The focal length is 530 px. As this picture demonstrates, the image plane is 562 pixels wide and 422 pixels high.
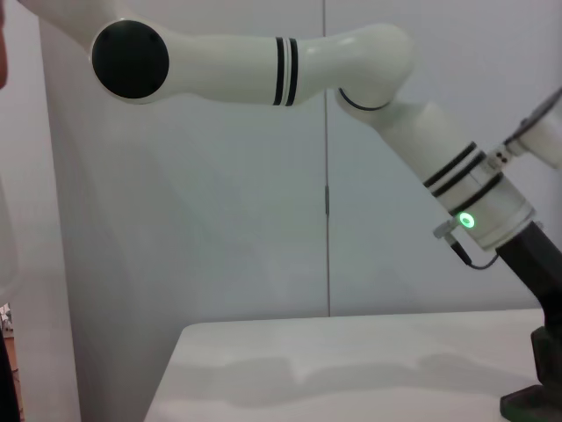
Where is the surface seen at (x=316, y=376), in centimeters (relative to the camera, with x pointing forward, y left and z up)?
(63.7, -3.5, -19.6)

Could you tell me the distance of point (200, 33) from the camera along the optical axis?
2.342 feet

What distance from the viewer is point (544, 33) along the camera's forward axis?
0.77 metres

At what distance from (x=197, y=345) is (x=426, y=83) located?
0.49 meters

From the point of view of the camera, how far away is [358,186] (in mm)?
788

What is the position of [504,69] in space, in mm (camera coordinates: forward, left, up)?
(768, -311, 205)

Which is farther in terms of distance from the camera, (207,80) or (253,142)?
(253,142)

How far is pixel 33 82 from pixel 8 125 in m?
0.07

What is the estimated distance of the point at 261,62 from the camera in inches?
17.00

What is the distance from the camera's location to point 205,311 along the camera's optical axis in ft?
2.64

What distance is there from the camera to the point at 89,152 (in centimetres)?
73.8

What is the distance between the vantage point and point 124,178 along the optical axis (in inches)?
29.56

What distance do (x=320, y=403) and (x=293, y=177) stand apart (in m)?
0.33

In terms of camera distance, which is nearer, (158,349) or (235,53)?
(235,53)

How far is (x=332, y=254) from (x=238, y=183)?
7.06 inches

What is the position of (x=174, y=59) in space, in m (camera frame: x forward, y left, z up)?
(0.413, 0.087, 0.118)

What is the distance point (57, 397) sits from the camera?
808 mm

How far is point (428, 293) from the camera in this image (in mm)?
833

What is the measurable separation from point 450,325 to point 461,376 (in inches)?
6.59

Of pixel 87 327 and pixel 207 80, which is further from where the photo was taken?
pixel 87 327

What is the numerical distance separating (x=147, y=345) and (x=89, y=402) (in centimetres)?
12.4
